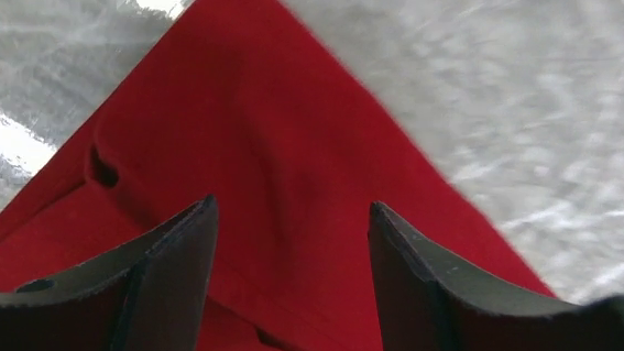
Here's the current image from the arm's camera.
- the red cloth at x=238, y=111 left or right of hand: left
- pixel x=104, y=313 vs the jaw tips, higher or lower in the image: lower
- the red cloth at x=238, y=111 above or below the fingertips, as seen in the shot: above
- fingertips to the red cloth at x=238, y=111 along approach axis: 2 inches
